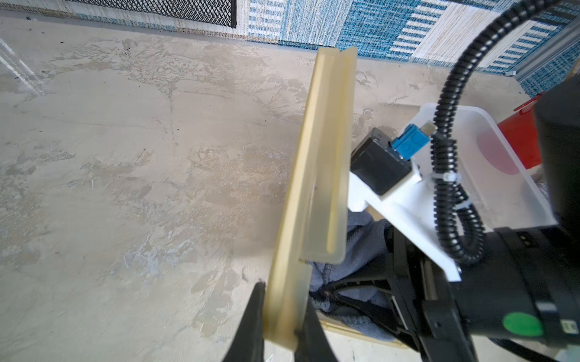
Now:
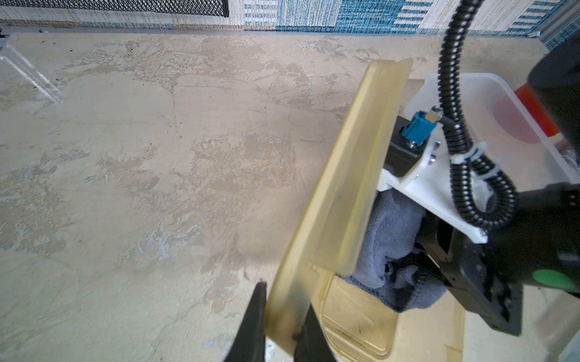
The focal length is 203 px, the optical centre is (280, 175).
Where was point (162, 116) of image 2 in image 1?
[158, 121]
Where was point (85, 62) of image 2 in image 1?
[76, 57]
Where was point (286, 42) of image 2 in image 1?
[288, 57]
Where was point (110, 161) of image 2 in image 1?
[97, 165]
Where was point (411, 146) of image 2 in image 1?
moved
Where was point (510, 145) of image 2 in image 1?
[491, 175]
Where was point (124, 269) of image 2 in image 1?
[106, 286]
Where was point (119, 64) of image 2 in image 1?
[114, 62]
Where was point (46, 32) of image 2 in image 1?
[34, 20]
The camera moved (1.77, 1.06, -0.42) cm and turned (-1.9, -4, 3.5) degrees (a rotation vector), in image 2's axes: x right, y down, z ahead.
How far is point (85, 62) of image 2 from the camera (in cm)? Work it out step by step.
Match in image 1: (76, 57)
Lens distortion: small, but non-square pixels can throw off triangulation
Depth ≈ 32.1 cm
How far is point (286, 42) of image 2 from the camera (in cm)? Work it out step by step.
Match in image 1: (288, 57)
Lens distortion: small, but non-square pixels can throw off triangulation
Depth ≈ 39.1 cm
